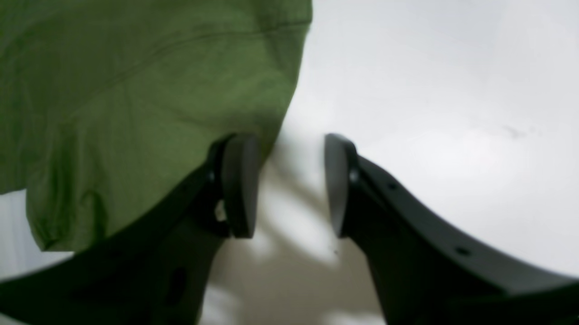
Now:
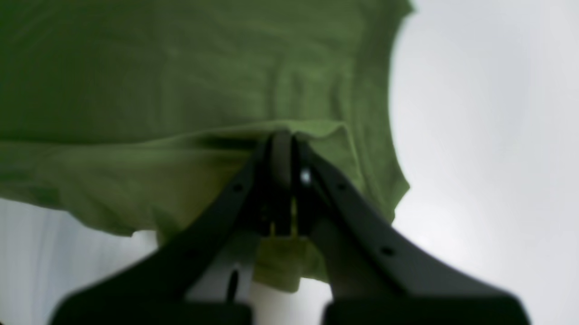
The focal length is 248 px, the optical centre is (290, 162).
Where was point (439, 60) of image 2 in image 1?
out of view
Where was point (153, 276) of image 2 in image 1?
on the gripper
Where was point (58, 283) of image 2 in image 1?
[22, 234]
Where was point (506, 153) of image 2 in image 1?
out of view
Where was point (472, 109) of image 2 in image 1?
out of view
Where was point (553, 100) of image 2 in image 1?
out of view
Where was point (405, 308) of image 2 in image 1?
on the gripper
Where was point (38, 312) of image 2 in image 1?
[17, 269]
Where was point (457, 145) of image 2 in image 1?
out of view
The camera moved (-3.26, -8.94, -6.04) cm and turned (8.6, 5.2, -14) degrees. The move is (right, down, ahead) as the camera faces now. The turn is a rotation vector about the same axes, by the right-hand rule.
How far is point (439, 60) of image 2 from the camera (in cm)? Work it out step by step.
Match in image 1: out of view, so can't triangulate
Depth by eye ≈ 19.2 cm
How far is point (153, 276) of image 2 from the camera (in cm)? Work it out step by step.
Match in image 1: it moves with the camera, so can't triangulate
Depth by eye ≈ 5.2 cm
